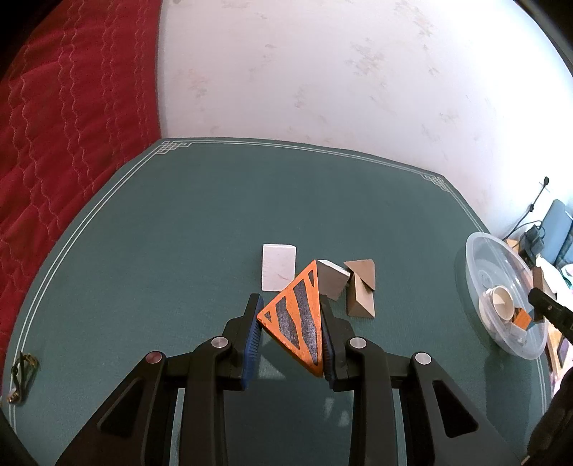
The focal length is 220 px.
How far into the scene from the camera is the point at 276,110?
452mm

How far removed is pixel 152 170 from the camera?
1.108 feet

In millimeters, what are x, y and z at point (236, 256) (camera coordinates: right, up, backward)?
(-51, -14, -221)

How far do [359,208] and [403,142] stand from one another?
317mm

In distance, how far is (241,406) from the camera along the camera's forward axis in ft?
0.400

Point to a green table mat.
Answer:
(161,233)

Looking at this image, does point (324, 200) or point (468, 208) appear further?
point (468, 208)

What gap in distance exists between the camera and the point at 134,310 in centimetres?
15.9

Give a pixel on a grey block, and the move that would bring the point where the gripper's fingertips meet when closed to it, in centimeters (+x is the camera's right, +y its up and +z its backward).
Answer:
(331, 281), offset (3.9, 0.2, -5.2)

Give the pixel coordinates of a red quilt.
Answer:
(54, 143)

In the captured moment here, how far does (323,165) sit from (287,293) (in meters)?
0.345

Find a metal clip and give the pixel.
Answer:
(20, 376)

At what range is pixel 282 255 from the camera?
19.6 cm

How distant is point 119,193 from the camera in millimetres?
282

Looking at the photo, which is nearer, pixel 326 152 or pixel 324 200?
pixel 324 200

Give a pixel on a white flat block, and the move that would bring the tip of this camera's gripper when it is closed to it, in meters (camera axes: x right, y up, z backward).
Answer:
[279, 267], offset (-0.006, 0.013, -0.066)

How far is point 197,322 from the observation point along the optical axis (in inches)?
6.50

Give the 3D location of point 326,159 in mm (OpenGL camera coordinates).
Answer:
(79, 168, -417)

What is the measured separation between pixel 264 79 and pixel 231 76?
79mm

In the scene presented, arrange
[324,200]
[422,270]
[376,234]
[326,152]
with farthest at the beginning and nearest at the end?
1. [326,152]
2. [324,200]
3. [376,234]
4. [422,270]

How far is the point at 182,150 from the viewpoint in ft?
1.320

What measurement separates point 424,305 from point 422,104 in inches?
18.89
